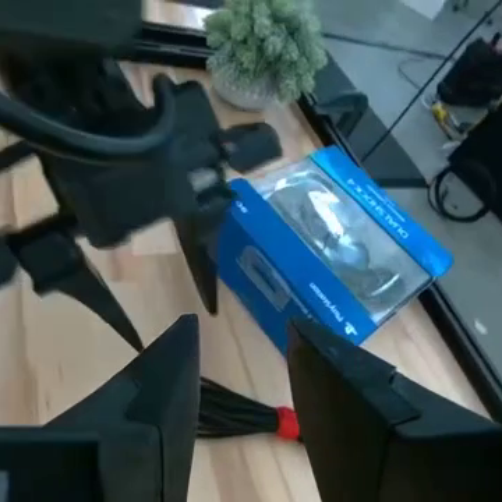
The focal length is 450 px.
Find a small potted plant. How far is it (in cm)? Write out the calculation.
Location: (262, 32)
Endpoints: (212, 55), (325, 55)
Apparent size = 325 − 212 = 113 px
True size ≈ 13.3 cm
Depth = focal length × true size ÷ apparent size = 450 × 13.3 ÷ 113 = 53.0 cm
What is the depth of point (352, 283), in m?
0.374
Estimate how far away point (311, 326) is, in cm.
9.7
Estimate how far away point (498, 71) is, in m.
2.836
